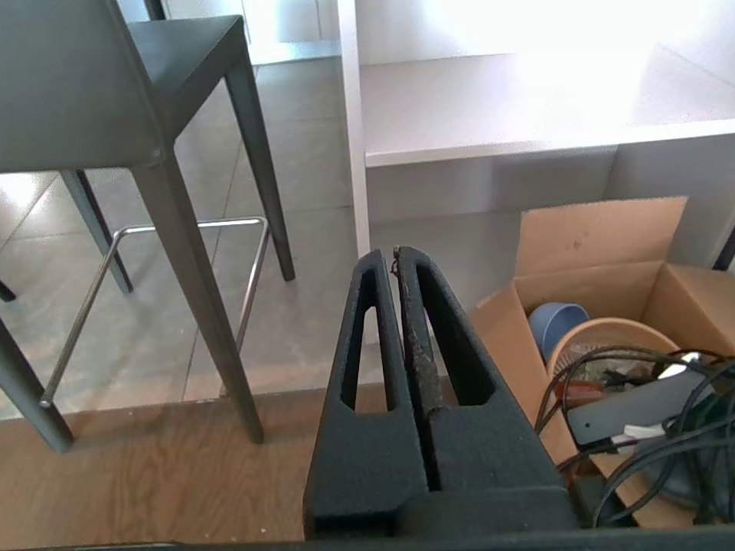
> The spot at pixel (262,34) and the spot at pixel (230,246): which is further from the camera?
[A] the spot at pixel (262,34)
[B] the spot at pixel (230,246)
A
> How far does the camera sit from the spot at pixel (693,288)?
[A] 6 inches
[B] 12 inches
[C] 24 inches
[D] 45 inches
C
> Can you tell how far the spot at pixel (268,451) is from the camera?
[A] 6 inches
[B] 3 inches
[C] 14 inches
[D] 30 inches
D
> how far the spot at pixel (262,34) from the spot at pixel (268,451)
[A] 78 inches
[B] 15 inches
[C] 45 inches
[D] 26 inches
A
> If I'm looking through this camera, how far away is the spot at pixel (483,324)?
[A] 50 inches
[B] 97 inches
[C] 26 inches
C
> Distance of the spot at pixel (558,341) relative to the spot at pixel (54,445)?
[A] 31 inches
[B] 55 inches
[C] 98 inches
[D] 177 inches
A
> How far into the scene is the spot at pixel (558,341), counting from the camera?
[A] 15 inches
[B] 25 inches
B
> i need the depth for the spot at pixel (54,445)
[A] 19 inches
[B] 30 inches
[C] 48 inches
[D] 75 inches
B
